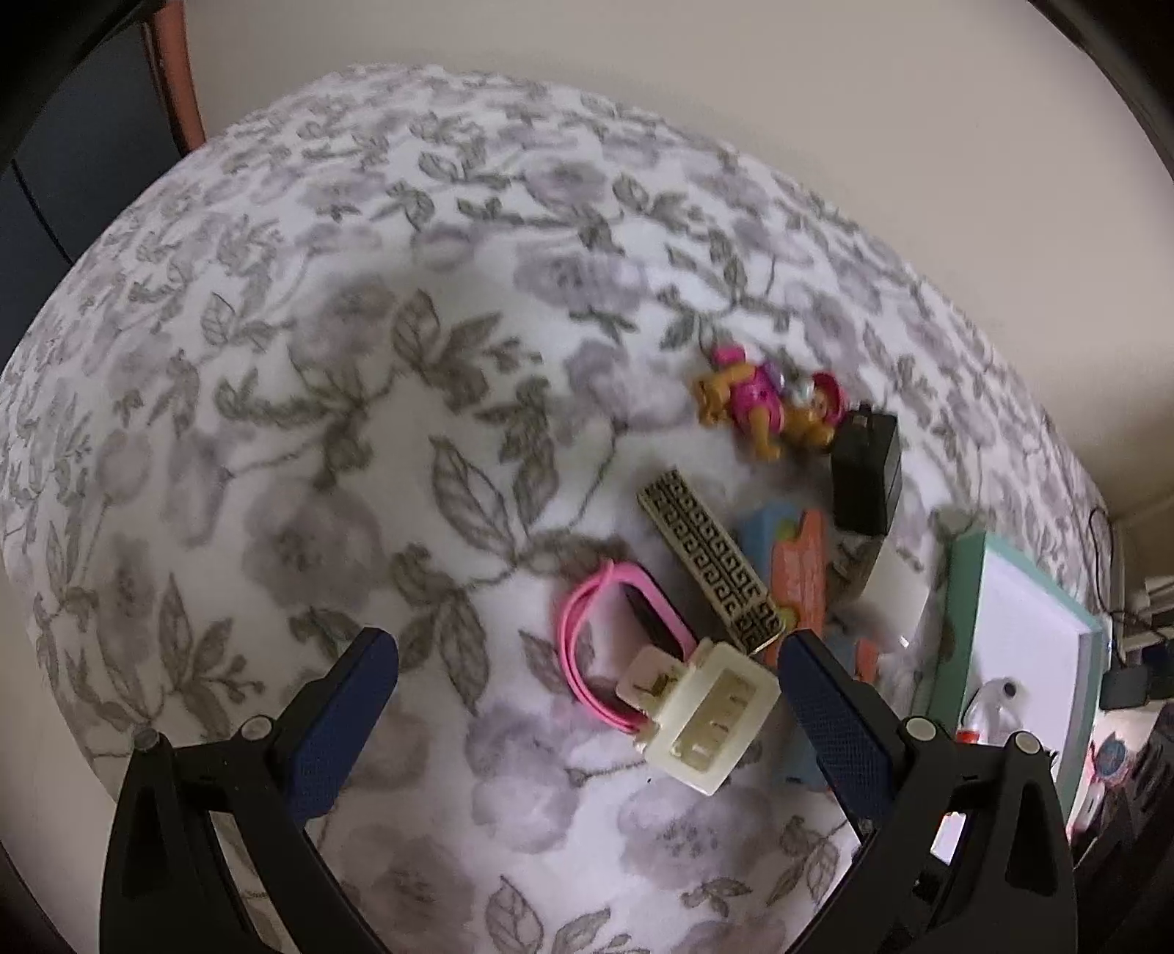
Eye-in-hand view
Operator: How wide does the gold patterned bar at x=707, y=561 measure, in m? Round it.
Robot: Around 0.02 m, I'd say.
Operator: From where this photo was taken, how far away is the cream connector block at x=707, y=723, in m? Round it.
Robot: The camera is 0.14 m from the cream connector block at x=707, y=723.
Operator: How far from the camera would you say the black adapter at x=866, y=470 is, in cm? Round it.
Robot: Depth: 16 cm.
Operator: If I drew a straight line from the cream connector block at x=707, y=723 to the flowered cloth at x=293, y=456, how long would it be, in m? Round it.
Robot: approx 0.20 m
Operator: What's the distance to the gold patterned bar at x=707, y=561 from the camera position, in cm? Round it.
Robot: About 16 cm from the camera.
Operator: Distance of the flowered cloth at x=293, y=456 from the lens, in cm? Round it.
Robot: Approximately 17 cm.
